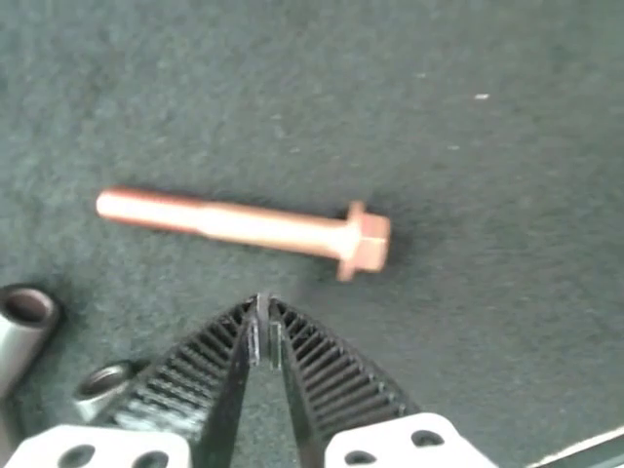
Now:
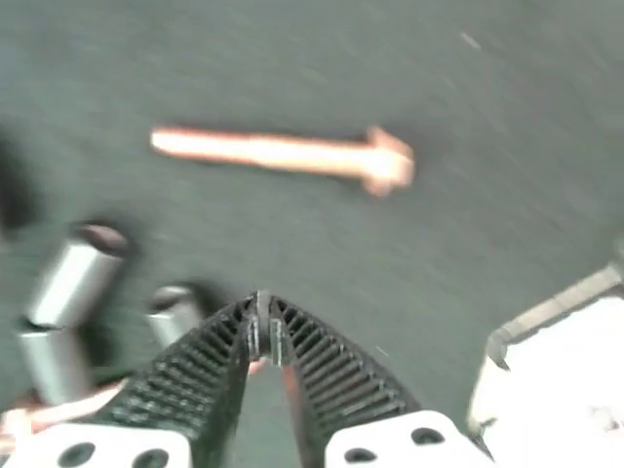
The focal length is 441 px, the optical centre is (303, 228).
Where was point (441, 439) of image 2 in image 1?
on the gripper
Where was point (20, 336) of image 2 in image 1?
out of view
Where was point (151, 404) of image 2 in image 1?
on the gripper
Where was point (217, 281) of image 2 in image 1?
hidden
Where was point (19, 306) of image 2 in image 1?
out of view
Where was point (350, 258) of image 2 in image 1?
hidden
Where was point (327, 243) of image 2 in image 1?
hidden
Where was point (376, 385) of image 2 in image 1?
on the gripper
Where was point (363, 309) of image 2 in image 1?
hidden
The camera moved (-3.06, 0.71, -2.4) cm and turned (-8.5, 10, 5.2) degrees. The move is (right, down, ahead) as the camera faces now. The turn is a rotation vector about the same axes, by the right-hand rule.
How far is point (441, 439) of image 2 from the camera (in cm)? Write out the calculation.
In image 1: it moves with the camera, so can't triangulate
Estimated depth ≈ 7.6 cm
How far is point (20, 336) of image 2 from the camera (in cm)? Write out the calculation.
In image 1: out of view, so can't triangulate
Estimated depth ≈ 15.5 cm
